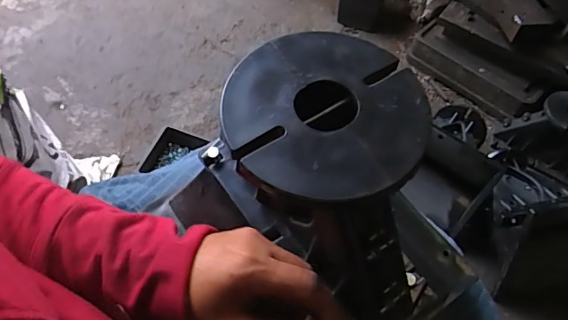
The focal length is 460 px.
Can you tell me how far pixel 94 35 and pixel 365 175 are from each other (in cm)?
119.9

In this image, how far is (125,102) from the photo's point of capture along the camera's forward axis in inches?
44.04

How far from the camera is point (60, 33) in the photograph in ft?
4.088

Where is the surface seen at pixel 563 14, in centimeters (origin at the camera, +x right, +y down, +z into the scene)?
(68.3, -35.6, 113.2)

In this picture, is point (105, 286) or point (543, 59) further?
point (543, 59)

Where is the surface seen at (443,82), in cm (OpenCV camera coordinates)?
(42.1, -20.4, 122.0)

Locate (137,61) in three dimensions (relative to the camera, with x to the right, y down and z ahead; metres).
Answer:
(-0.380, -0.257, 1.203)

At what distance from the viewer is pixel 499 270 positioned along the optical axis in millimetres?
859

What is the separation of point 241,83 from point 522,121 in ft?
3.199

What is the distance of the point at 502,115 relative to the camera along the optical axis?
1141mm

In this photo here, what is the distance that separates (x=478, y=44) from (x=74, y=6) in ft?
3.630

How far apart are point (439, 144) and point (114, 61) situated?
0.828 m

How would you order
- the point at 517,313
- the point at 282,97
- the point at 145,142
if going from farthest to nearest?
the point at 145,142
the point at 517,313
the point at 282,97

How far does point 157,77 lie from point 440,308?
952mm

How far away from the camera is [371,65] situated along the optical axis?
0.281 metres

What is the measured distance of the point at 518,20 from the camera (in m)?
1.057

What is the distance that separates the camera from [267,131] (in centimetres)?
25.3

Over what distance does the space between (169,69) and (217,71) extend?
0.123m

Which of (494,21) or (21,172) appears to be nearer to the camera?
(21,172)

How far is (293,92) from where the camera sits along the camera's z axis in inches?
10.52

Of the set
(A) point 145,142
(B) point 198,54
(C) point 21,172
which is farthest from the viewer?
(B) point 198,54

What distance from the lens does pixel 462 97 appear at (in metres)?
1.194

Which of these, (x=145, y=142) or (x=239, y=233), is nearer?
(x=239, y=233)
